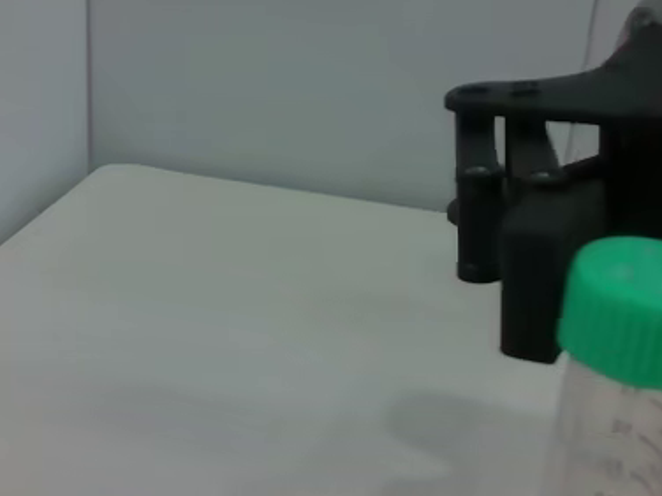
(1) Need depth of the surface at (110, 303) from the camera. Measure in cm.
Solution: 65.9
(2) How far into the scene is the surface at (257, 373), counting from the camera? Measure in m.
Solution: 0.602
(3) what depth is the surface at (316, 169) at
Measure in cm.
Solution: 87.3
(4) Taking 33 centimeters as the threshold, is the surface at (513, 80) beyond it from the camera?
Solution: Yes.
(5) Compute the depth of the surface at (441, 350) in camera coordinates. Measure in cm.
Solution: 65.0
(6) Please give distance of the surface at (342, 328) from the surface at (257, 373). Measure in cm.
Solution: 8.0
